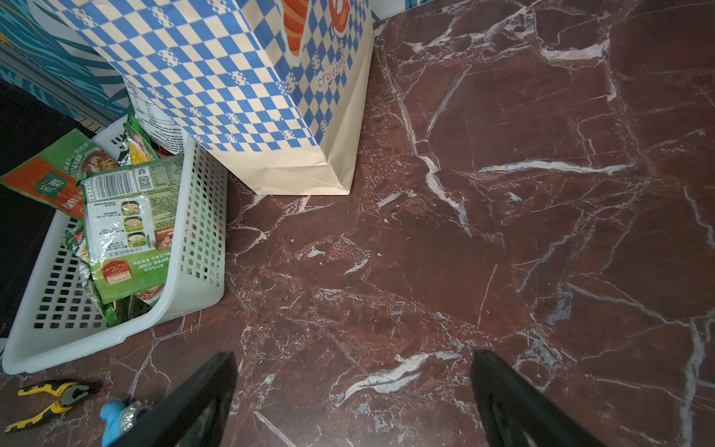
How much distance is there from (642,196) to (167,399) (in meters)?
0.361

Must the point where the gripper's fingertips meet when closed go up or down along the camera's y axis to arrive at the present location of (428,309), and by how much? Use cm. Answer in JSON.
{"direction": "down", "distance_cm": 3.5}

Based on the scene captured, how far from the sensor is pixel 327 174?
30.1 centimetres

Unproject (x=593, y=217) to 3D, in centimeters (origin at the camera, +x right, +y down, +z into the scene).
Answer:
(22.8, -0.2, 23.5)

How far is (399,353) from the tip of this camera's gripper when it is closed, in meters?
0.177

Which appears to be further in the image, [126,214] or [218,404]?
[126,214]

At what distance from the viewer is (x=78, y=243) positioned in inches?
11.49

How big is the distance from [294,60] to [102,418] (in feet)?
1.527

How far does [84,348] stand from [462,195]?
1.385 feet

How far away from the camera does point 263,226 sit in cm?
37.3

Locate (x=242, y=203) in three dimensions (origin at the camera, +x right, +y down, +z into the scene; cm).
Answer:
(-17.5, -2.4, 40.6)

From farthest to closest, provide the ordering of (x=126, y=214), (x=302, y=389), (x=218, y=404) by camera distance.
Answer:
(x=126, y=214)
(x=302, y=389)
(x=218, y=404)

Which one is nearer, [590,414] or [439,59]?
[590,414]

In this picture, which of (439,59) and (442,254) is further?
(439,59)

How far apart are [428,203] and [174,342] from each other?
0.386m

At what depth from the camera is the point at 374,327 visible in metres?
0.266

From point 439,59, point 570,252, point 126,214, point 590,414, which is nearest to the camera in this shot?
point 590,414

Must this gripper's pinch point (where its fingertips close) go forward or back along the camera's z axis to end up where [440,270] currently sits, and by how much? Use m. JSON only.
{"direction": "forward", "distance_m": 0.169}

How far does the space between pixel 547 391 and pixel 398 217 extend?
195 millimetres

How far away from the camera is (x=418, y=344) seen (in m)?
0.246

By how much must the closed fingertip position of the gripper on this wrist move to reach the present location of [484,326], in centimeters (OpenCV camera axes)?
(12.4, 4.2, 13.9)

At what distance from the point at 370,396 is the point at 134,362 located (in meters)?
0.354

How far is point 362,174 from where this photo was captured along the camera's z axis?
0.344 metres

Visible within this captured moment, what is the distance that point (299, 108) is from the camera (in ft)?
0.715

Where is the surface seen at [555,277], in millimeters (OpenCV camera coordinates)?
(186, 49, 228)

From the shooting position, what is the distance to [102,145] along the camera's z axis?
0.445 m

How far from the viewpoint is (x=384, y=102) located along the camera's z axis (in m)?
0.378
